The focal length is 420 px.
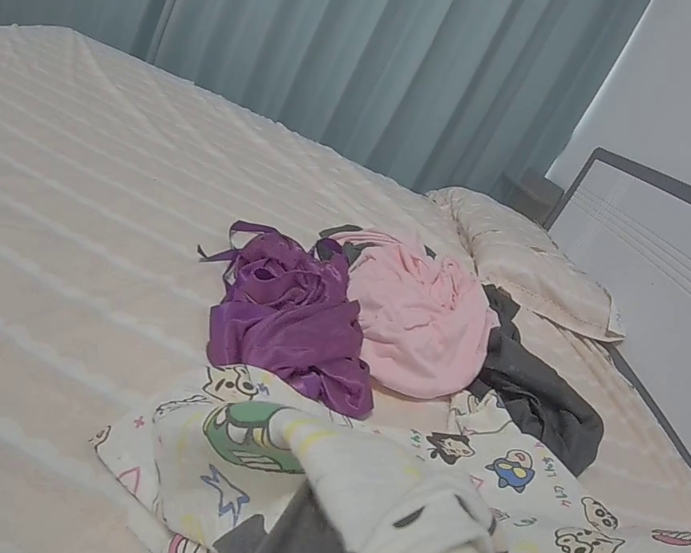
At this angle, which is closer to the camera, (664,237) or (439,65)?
(664,237)

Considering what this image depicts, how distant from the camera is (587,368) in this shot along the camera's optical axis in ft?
2.593

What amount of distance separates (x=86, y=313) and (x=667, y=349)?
1.010m

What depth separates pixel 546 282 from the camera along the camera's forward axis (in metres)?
0.888

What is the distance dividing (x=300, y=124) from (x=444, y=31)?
67.4cm

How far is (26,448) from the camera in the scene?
0.757 ft

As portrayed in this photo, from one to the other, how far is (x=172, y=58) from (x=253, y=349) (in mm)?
1615

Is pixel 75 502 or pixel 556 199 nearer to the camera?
pixel 75 502

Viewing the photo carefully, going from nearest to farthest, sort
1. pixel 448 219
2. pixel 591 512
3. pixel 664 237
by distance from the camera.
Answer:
pixel 591 512
pixel 664 237
pixel 448 219

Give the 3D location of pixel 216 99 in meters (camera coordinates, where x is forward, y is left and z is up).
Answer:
(1.224, 0.416, 0.559)

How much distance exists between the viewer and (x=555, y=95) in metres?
1.517

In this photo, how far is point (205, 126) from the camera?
0.967 metres

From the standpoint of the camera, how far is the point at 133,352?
13.63 inches

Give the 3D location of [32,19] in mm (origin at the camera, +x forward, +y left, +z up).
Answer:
(1431, 1461, 1158)

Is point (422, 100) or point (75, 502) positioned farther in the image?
point (422, 100)

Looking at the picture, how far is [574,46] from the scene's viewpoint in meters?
1.406

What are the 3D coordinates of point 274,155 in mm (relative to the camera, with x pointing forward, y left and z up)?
(1021, 182, 307)

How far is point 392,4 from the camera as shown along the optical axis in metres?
1.368

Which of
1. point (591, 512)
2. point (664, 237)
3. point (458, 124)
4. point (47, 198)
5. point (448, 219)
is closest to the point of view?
point (591, 512)

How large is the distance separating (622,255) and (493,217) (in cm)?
37.6

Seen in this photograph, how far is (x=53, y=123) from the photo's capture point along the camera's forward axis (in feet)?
2.004

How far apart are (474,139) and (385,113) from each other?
404 millimetres

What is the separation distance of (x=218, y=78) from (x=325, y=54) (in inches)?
17.72
